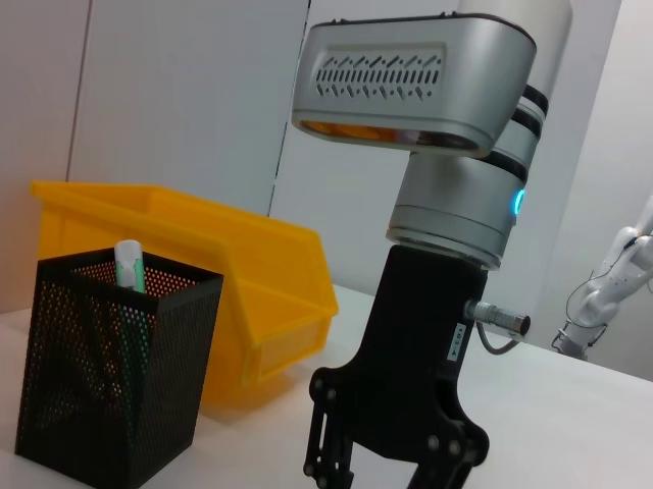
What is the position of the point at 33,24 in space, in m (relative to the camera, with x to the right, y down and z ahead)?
(-0.220, -0.171, 0.481)

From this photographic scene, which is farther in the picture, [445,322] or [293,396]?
[293,396]

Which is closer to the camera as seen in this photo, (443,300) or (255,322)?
(443,300)

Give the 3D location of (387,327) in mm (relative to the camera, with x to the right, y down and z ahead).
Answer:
(29, 34, 263)

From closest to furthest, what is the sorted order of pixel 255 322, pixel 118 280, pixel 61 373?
pixel 61 373
pixel 118 280
pixel 255 322

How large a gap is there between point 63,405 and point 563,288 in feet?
7.749

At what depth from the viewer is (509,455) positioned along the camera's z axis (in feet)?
1.514

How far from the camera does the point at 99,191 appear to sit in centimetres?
52.9

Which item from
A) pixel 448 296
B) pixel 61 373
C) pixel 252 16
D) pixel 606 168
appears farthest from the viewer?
pixel 606 168

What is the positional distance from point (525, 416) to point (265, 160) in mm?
496

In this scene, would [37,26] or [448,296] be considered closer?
[448,296]

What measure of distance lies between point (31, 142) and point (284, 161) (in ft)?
1.440

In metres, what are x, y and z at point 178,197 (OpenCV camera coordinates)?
(-0.132, -0.047, 0.579)

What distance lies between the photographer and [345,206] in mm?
883

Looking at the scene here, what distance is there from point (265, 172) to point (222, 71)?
191mm

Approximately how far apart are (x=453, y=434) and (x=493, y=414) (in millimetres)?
307

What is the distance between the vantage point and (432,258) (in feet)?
0.836

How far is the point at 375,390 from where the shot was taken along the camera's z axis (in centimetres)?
26.3

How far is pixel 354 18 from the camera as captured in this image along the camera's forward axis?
33.69 inches

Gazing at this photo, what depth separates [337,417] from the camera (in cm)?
27.2

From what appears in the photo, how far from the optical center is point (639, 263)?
1699 millimetres

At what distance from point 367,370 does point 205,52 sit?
20.32 inches

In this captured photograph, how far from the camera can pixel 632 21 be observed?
224.8 cm
